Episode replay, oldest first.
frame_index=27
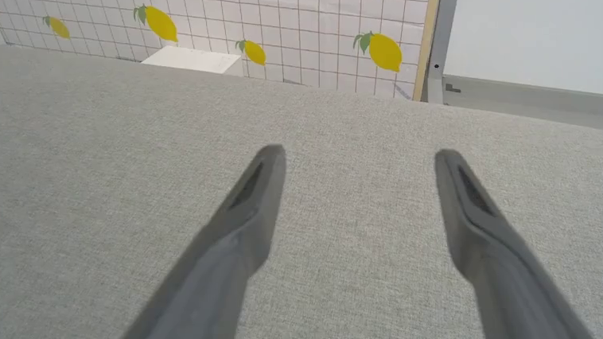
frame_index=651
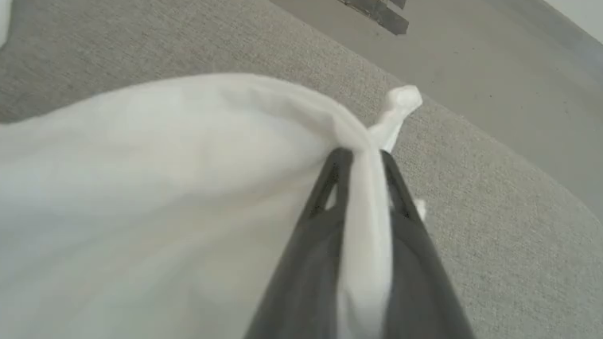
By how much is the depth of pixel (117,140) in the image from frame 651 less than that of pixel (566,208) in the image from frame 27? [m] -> 0.163 m.
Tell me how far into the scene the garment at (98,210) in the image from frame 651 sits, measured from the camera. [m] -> 0.130 m.
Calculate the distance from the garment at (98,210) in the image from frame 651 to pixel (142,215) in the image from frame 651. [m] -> 0.013 m.
